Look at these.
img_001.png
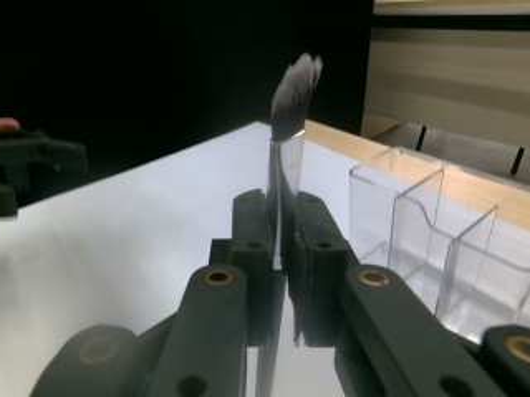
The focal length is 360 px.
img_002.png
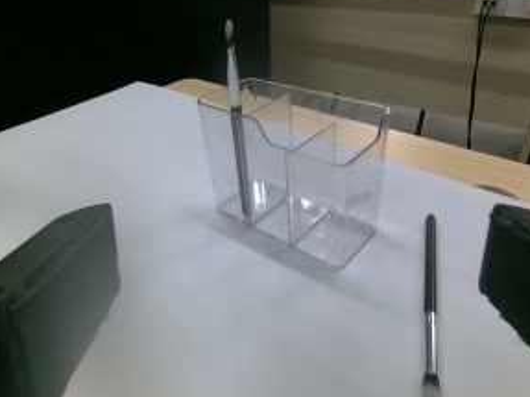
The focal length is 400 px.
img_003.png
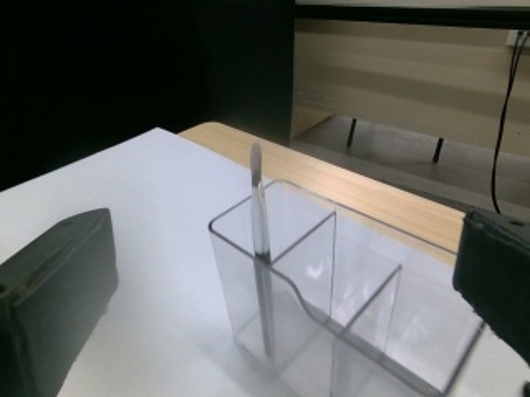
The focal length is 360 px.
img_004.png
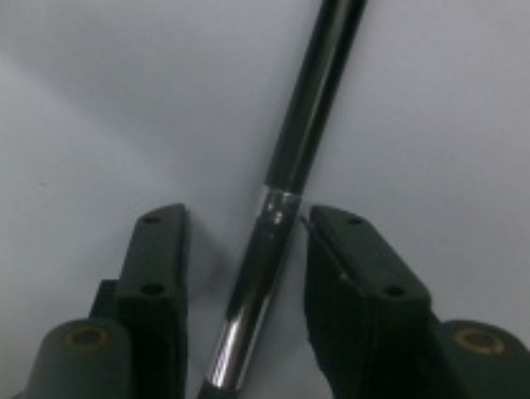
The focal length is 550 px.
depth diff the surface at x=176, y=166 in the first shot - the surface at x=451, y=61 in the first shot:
-0.82 m
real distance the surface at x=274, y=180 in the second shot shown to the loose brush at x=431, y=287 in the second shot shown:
0.12 m
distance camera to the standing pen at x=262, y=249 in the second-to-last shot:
0.17 m
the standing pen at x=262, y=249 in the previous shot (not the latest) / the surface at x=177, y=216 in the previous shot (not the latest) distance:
0.22 m
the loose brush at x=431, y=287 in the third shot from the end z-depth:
0.26 m
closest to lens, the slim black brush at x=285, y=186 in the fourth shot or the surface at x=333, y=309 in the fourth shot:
The surface at x=333, y=309 in the fourth shot
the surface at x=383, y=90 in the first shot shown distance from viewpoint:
1.63 m
